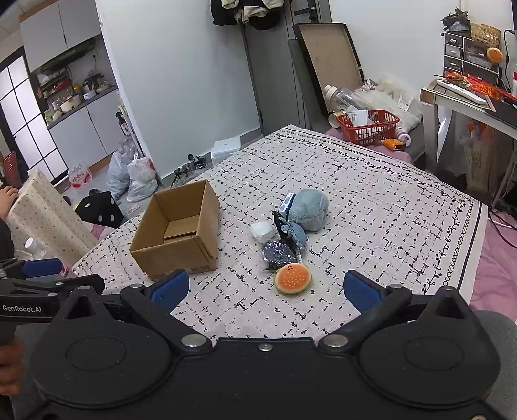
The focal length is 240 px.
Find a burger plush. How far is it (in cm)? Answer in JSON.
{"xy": [292, 278], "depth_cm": 37.6}
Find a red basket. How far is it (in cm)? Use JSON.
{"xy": [370, 129], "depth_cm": 69.5}
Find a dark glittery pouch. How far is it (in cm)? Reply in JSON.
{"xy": [279, 254], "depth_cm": 42.5}
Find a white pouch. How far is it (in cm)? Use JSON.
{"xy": [263, 229], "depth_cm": 48.6}
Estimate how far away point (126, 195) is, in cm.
160.4
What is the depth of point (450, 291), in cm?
6.9
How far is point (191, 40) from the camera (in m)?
1.22
